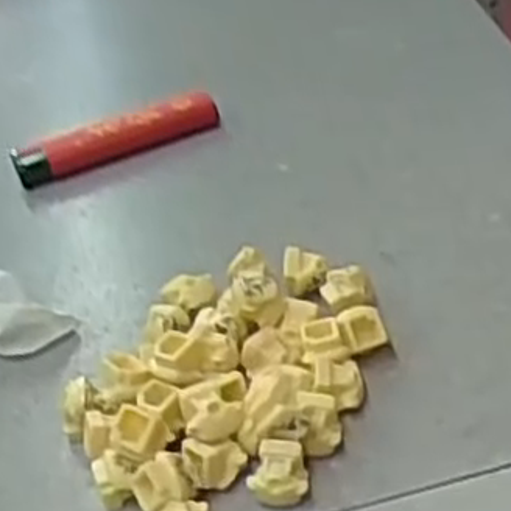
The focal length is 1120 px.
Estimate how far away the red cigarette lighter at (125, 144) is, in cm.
42.6
